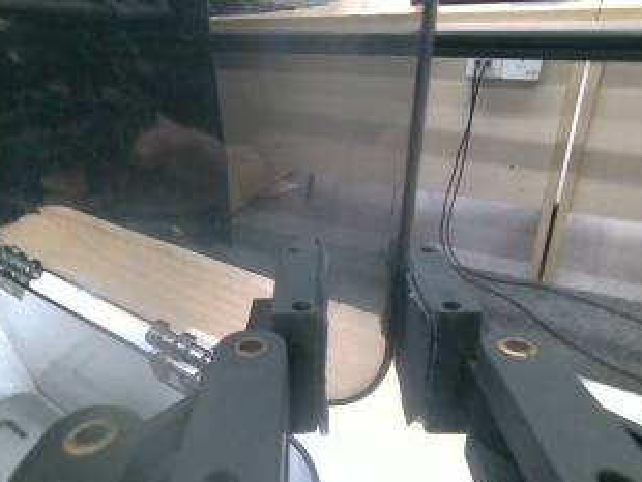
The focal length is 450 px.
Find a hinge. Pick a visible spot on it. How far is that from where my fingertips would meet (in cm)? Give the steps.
Where the fingertips would meet: at (351, 273), depth ≈ 11.2 cm
Hinge: at (15, 272), depth ≈ 19.0 cm
Forward = object depth - fingertip depth = 19.0 - 11.2 = 7.8 cm
Right of the fingertips ≈ -13.6 cm
Down from the fingertips ≈ 0.4 cm
Straight-line distance = √(forward² + right² + down²) = √(7.8² + (-13.6)² + 0.4²) = 15.7 cm
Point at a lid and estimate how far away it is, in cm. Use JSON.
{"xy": [195, 139], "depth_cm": 13.2}
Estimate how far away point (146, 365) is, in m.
0.141
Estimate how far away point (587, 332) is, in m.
1.147
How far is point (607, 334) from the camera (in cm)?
113.8
